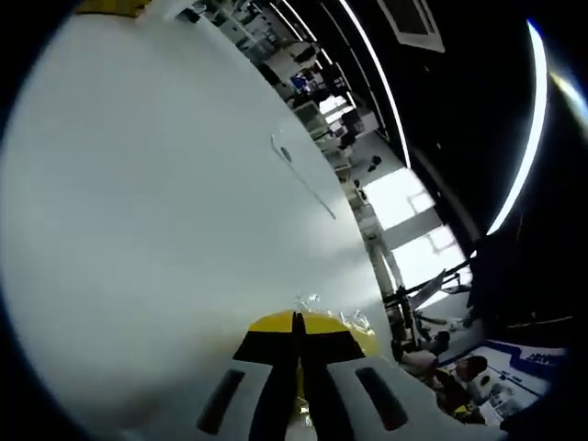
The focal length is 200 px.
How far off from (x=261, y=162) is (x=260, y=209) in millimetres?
91

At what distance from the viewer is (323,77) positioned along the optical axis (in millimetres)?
2511

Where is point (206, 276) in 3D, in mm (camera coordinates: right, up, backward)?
(-61, -36, -116)

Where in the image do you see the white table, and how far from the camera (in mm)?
[156,211], 99 mm

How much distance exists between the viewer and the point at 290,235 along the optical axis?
0.26m

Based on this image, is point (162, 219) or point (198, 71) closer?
point (162, 219)

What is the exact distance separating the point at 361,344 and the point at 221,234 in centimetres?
21.8

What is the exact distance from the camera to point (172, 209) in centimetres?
11.1

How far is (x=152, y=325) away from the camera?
0.07 meters

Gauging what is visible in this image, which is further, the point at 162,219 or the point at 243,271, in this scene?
the point at 243,271

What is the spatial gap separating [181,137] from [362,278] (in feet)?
1.86

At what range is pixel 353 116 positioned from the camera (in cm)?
311.7

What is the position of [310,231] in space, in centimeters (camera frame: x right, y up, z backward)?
(2.2, -1.8, -32.9)

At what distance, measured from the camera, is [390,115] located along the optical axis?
463.8 cm

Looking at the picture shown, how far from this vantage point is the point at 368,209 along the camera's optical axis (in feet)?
15.18

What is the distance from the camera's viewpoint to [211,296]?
0.11 m

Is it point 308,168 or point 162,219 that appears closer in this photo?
point 162,219

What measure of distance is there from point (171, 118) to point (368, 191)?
5.82 metres
